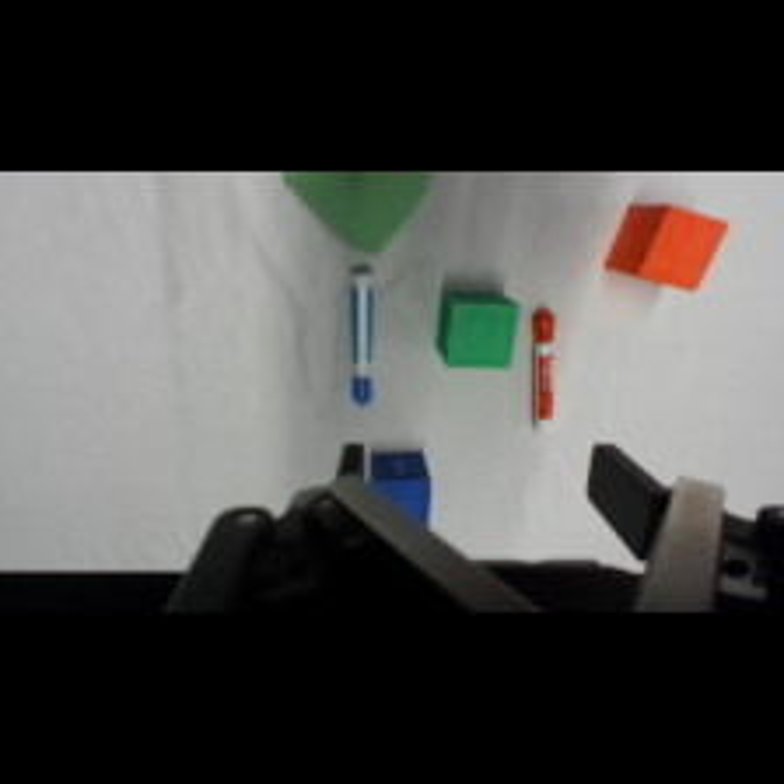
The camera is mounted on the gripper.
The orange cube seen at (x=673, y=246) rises 5.6 centimeters from the table.
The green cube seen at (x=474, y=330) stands 5.0 centimeters high.
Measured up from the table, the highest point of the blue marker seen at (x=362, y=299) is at 1.5 centimeters.
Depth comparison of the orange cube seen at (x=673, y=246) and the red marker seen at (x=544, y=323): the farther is the red marker.
